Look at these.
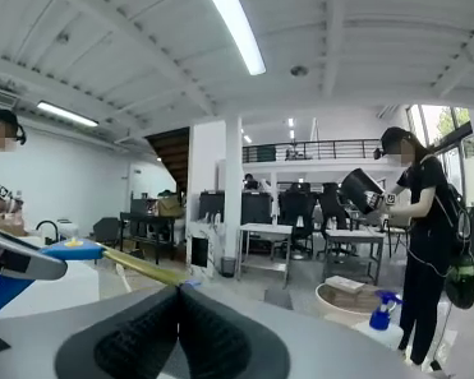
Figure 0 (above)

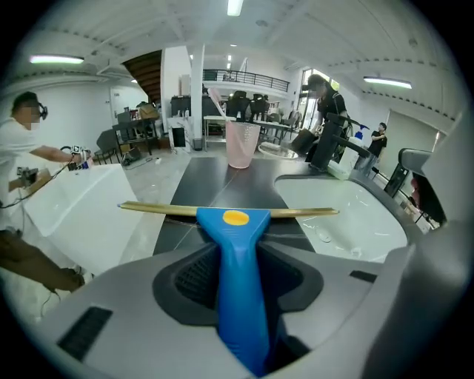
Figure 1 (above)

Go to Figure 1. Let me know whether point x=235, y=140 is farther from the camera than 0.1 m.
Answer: yes
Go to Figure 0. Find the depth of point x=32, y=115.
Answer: about 2.52 m
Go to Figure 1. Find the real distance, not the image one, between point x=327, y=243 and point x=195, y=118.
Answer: about 3.27 m
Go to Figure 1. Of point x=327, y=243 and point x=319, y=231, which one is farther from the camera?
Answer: point x=319, y=231
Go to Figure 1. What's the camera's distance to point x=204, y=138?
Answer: about 2.99 m
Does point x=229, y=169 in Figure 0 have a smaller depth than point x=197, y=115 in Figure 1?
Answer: no
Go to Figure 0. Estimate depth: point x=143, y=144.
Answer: about 5.29 m
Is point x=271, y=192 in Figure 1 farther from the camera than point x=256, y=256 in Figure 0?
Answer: no
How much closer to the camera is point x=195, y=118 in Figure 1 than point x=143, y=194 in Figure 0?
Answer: 2.23 m
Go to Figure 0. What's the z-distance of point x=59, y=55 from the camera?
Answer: about 1.56 m
